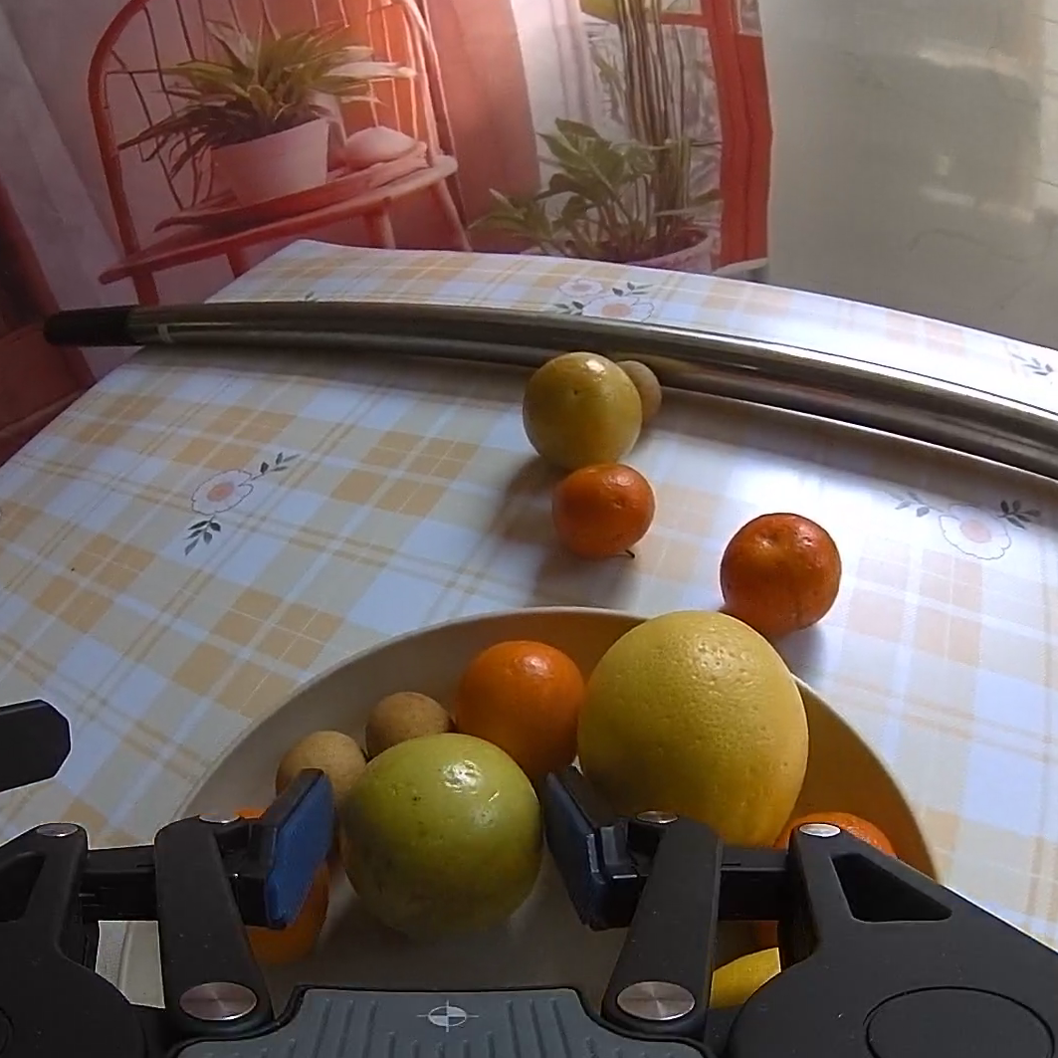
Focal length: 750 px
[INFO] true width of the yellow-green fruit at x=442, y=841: 1.5 in
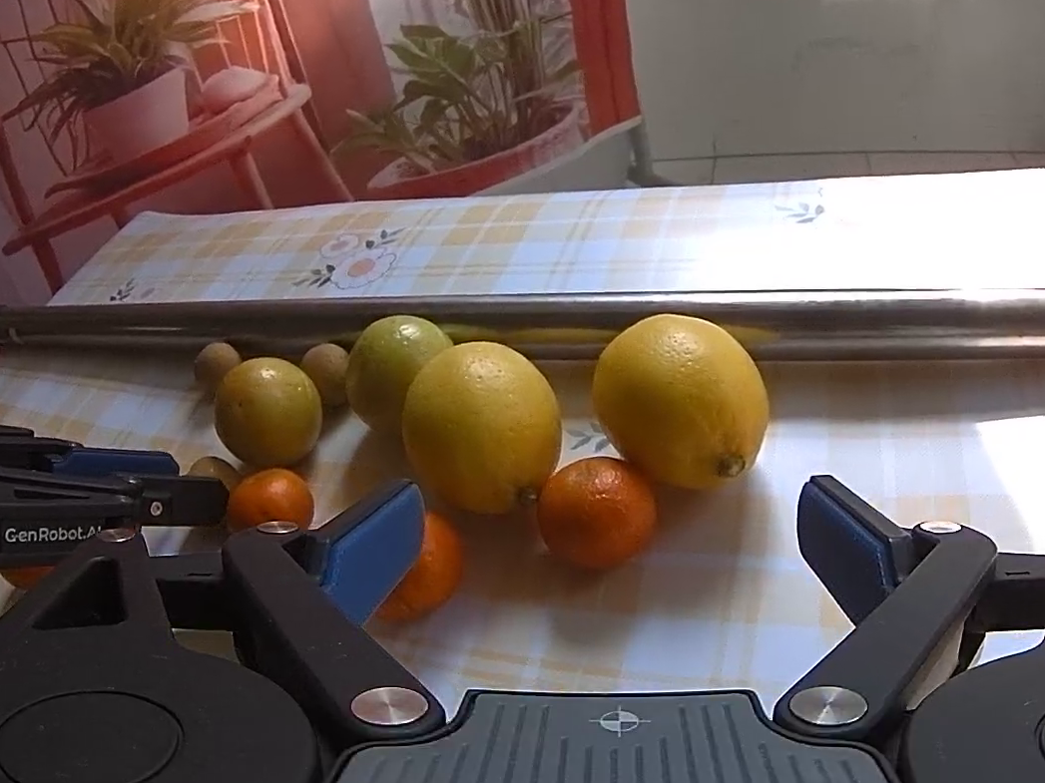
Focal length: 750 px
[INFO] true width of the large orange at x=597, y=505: 1.4 in
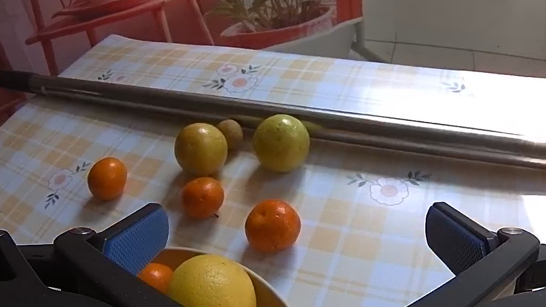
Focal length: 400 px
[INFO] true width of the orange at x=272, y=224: 1.5 in
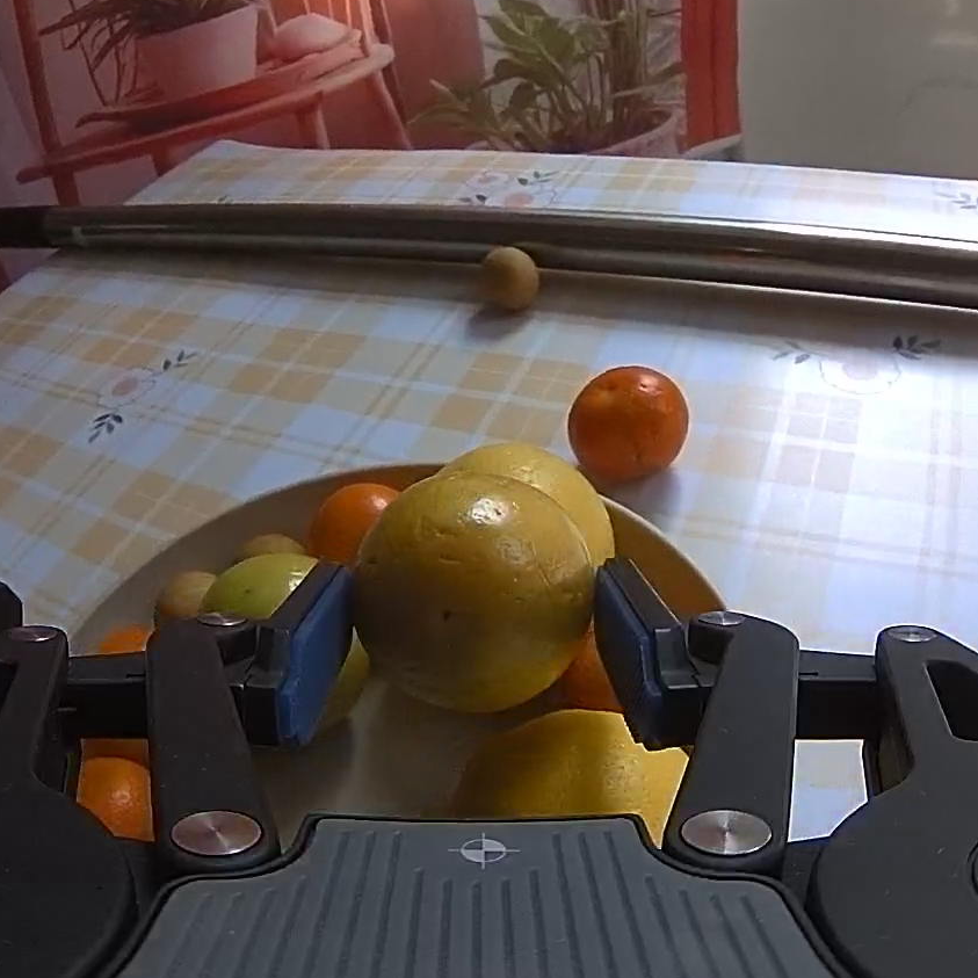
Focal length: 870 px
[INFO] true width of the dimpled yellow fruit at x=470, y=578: 1.5 in
